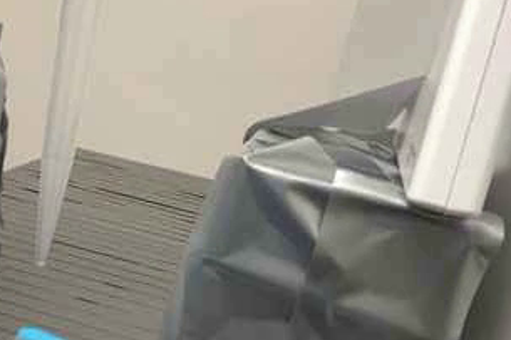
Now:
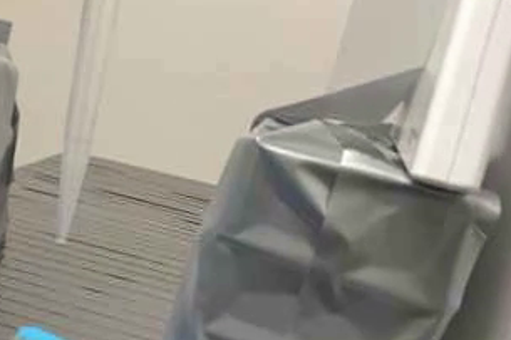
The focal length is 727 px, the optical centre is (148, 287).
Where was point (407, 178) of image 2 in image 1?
[404, 201]
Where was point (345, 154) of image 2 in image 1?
[338, 174]
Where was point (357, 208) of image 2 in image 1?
[351, 232]
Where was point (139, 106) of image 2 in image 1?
[144, 101]
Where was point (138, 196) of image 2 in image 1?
[140, 196]
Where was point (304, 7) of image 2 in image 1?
out of view
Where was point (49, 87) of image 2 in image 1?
[52, 82]
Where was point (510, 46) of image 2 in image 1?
out of view
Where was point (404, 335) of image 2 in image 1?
out of view
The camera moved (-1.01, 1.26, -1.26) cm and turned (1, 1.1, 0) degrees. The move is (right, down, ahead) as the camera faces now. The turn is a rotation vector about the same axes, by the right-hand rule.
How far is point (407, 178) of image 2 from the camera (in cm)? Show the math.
In image 1: (404, 201)
Lens distortion: small
Corrected for the turn = (404, 201) rotated by (-1, -1.1, 0) degrees = (388, 214)
Disparity in y = 214 - 178 = 36 px
Pixels from centre = 214 - 287 = -73 px
Depth = (focal length * move down - pixels from centre * move ahead) / disparity = (727 * 1.26 - (-73) * (-1.26)) / 36 = (916.02 - 91.98) / 36 = 824.04 / 36 = 22.9 cm
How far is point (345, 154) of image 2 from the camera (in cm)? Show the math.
In image 1: (338, 174)
Lens distortion: small
Corrected for the turn = (338, 174) rotated by (-1, -1.1, 0) degrees = (323, 187)
Disparity in y = 187 - 154 = 33 px
Pixels from centre = 187 - 287 = -100 px
Depth = (focal length * move down - pixels from centre * move ahead) / disparity = (727 * 1.26 - (-100) * (-1.26)) / 33 = (916.02 - 126) / 33 = 790.02 / 33 = 23.9 cm
